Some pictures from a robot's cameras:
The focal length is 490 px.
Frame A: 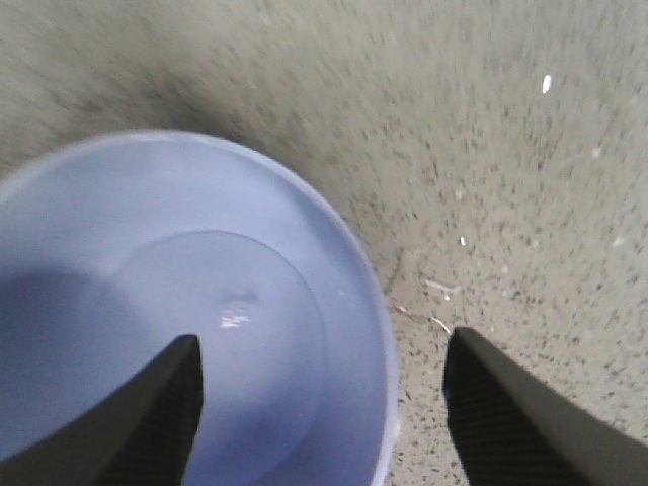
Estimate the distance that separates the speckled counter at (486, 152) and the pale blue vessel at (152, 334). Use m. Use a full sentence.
The distance separating the speckled counter at (486, 152) and the pale blue vessel at (152, 334) is roughly 0.164 metres.
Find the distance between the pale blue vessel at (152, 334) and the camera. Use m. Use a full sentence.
The camera is separated from the pale blue vessel at (152, 334) by 0.208 metres.
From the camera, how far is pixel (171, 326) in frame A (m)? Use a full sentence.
The distance between the lens and pixel (171, 326) in frame A is 0.208 metres.
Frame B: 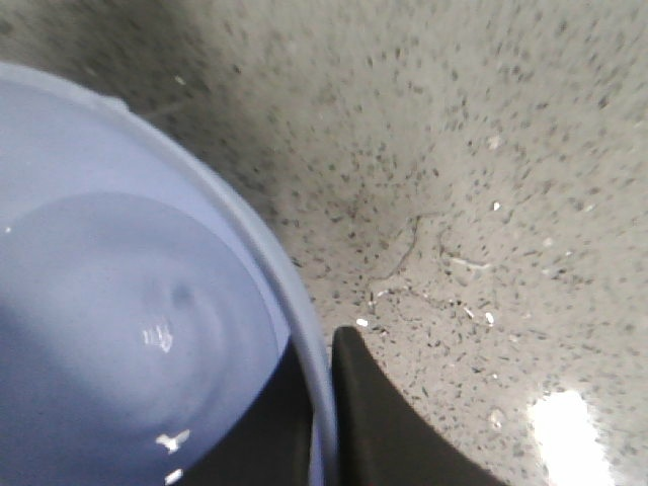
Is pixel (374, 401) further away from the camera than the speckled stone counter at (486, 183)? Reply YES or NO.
NO
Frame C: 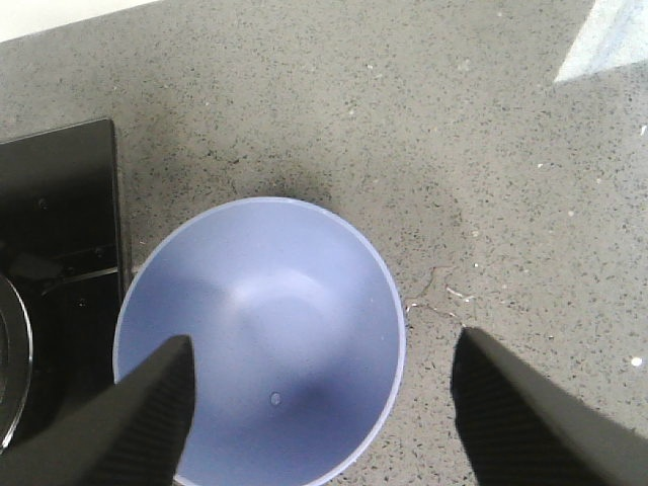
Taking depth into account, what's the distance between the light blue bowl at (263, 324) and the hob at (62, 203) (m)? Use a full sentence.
A straight line from the light blue bowl at (263, 324) to the hob at (62, 203) would be 0.181 metres long.
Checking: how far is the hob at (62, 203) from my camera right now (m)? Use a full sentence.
Seen from the camera, the hob at (62, 203) lies at a depth of 0.368 metres.
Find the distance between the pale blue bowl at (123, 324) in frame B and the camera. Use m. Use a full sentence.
The pale blue bowl at (123, 324) in frame B appears at a camera distance of 0.156 metres.
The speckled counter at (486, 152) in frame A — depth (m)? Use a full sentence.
In camera coordinates, the speckled counter at (486, 152) in frame A has a depth of 0.220 metres.
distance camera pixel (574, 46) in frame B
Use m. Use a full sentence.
The image puts pixel (574, 46) in frame B at a depth of 0.167 metres.
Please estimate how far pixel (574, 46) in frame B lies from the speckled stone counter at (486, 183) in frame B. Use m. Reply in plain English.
Straight-line distance, pixel (574, 46) in frame B to the speckled stone counter at (486, 183) in frame B: 0.053 metres.
